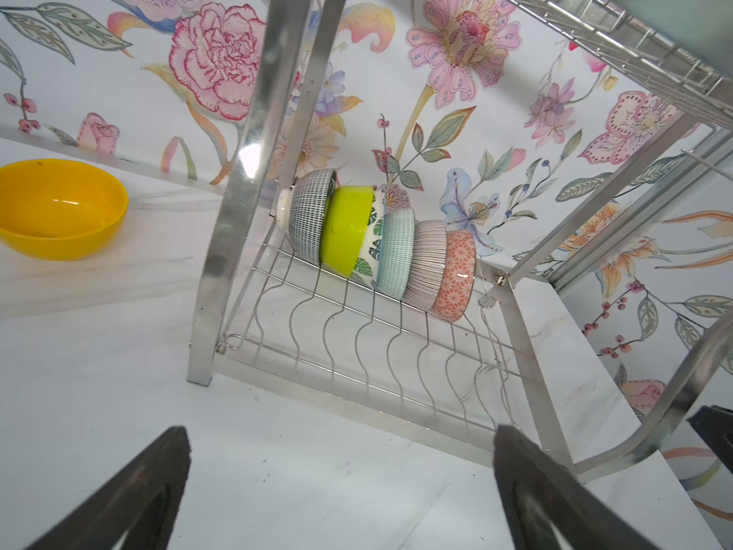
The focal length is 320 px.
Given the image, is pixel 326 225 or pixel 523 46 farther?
pixel 523 46

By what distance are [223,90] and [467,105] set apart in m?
0.35

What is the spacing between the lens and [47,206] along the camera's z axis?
0.982ft

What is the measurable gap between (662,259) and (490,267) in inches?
13.63

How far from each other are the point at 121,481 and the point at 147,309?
0.965ft

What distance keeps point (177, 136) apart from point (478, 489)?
570mm

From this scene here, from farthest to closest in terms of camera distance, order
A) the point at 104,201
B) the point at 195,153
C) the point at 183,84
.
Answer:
1. the point at 195,153
2. the point at 183,84
3. the point at 104,201

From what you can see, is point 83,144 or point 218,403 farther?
point 83,144

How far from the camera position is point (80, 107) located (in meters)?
0.39

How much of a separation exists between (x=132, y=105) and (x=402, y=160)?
1.314ft

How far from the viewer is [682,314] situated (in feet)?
1.94

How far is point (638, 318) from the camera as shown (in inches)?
25.47

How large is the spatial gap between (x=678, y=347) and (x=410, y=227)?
21.99 inches

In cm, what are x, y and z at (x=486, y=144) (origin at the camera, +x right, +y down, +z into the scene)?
(19.7, -20.3, 53.9)

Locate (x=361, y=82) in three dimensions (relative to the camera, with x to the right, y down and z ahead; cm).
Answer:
(-0.9, -25.3, 43.9)

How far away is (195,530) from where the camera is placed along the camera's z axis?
229 mm

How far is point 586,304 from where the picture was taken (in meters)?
0.74

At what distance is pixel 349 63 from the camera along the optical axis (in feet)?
1.38

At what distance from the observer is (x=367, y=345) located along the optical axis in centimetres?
40.1

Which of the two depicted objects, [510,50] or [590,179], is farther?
[590,179]

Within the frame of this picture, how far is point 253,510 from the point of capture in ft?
0.82

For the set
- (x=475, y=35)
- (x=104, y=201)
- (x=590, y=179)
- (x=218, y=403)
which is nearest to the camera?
(x=218, y=403)

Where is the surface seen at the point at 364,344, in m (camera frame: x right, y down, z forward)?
(-0.004, 0.081, 0.400)
